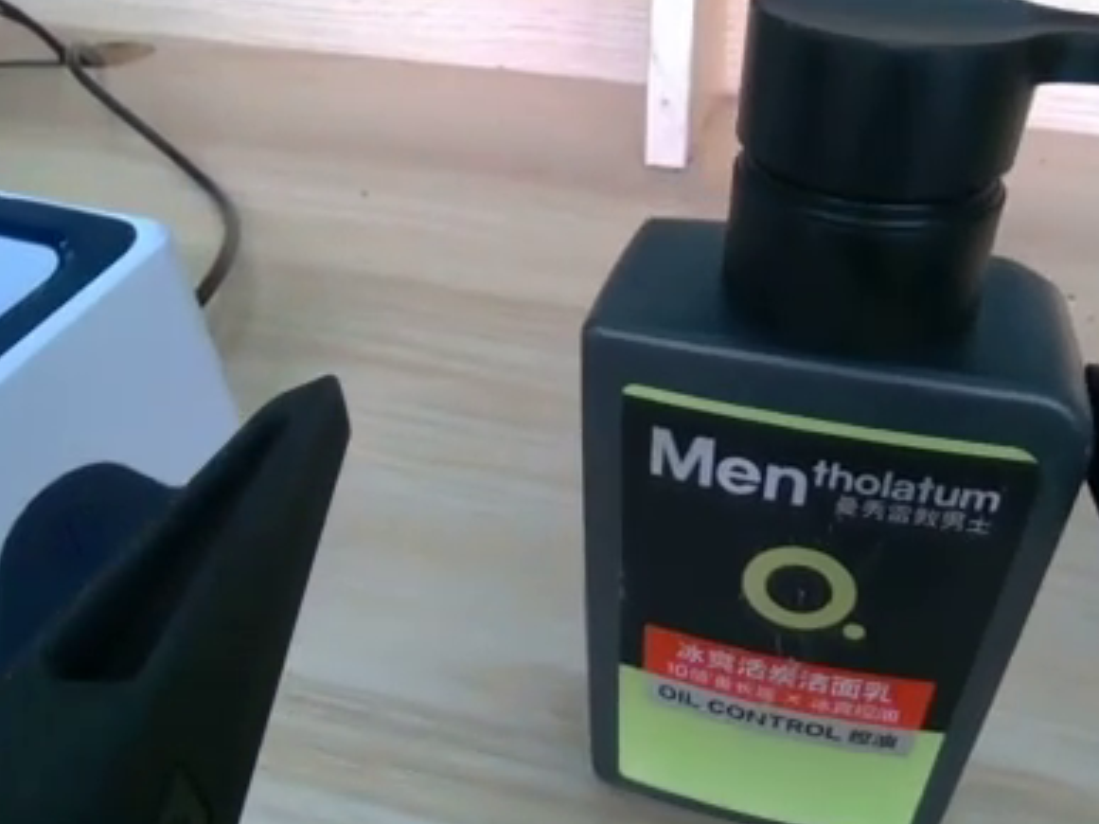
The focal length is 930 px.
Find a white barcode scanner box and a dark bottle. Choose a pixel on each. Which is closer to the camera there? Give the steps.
White barcode scanner box: pixel (32, 350), depth ≈ 16.7 cm
Dark bottle: pixel (839, 410), depth ≈ 11.3 cm
Depths: 11.3 < 16.7
Closer to the camera: dark bottle
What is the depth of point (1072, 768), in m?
0.189
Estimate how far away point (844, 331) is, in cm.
11.2
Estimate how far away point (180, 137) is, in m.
0.410
